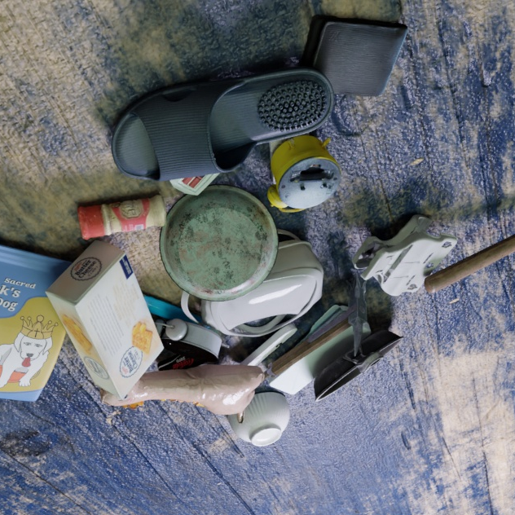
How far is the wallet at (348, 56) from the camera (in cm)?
86.4
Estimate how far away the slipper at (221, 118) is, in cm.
83.5
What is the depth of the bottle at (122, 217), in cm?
93.9
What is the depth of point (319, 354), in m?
1.241
